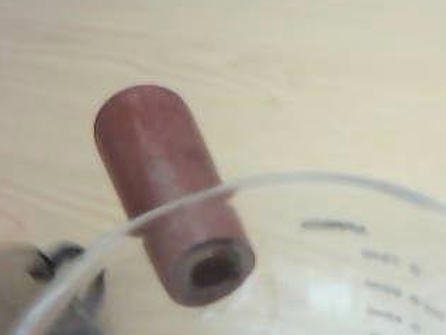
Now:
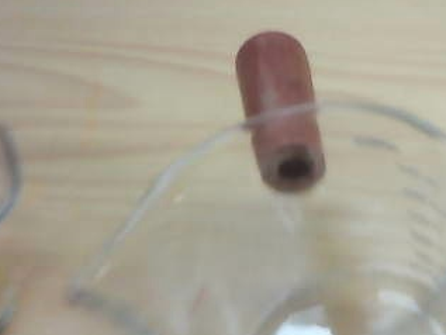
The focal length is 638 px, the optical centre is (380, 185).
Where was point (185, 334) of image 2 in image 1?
out of view
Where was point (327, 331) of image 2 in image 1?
out of view
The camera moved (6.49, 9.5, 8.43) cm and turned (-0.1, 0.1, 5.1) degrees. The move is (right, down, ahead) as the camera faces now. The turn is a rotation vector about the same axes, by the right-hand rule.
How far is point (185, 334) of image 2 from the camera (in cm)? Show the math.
Match in image 1: out of view, so can't triangulate
Depth ≈ 15.6 cm
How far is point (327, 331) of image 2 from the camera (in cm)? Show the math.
Match in image 1: out of view, so can't triangulate
Depth ≈ 15.0 cm
